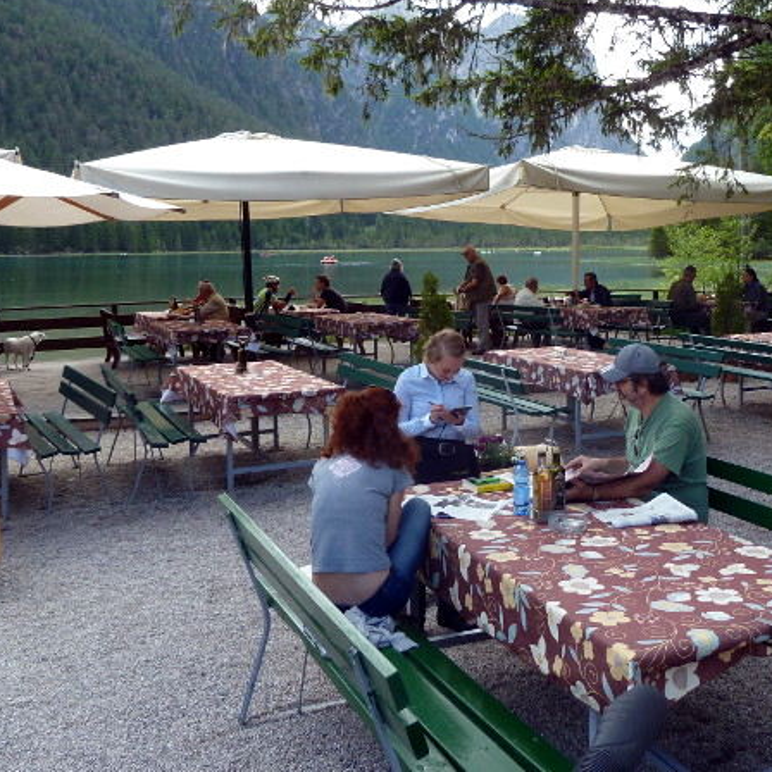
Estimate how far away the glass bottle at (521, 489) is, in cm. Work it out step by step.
Edges: (521, 455), (521, 516)
True size ≈ 21.3 cm
Apparent size = 516 − 455 = 61 px
Focal length ≈ 990 px
Depth = focal length × true size ÷ apparent size = 990 × 21.3 ÷ 61 = 345.7 cm
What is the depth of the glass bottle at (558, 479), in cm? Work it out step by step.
Edges: (558, 449), (560, 510)
True size ≈ 20.8 cm
Apparent size = √((560 − 558)² + (510 − 449)²) = 61 px
Depth = focal length × true size ÷ apparent size = 990 × 20.8 ÷ 61 = 337.6 cm
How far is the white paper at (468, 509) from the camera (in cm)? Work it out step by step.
Edges: (412, 496), (505, 506)
True size ≈ 33.9 cm
Apparent size = √((505 − 412)² + (506 − 496)²) = 94 px
Depth = focal length × true size ÷ apparent size = 990 × 33.9 ÷ 94 = 357.0 cm
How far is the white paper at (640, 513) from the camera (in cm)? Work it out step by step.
Edges: (594, 516), (692, 509)
True size ≈ 33.7 cm
Apparent size = √((692 − 594)² + (516 − 509)²) = 98 px
Depth = focal length × true size ÷ apparent size = 990 × 33.7 ÷ 98 = 340.4 cm
